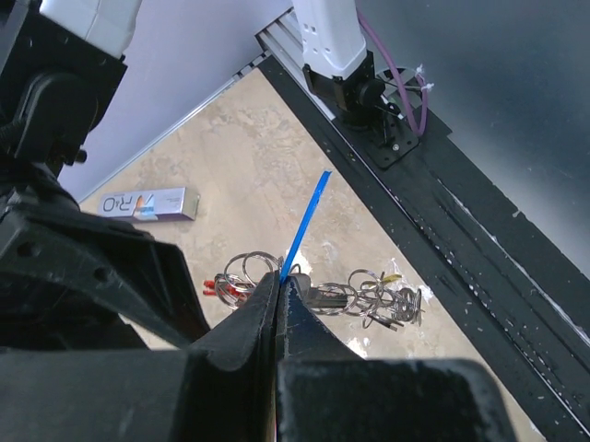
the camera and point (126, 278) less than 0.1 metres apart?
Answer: nope
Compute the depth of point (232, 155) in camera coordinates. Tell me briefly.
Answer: Maybe 0.643 metres.
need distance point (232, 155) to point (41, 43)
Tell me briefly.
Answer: About 0.458 metres, straight-line.
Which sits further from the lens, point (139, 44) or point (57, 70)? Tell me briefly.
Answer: Point (139, 44), I'd say.
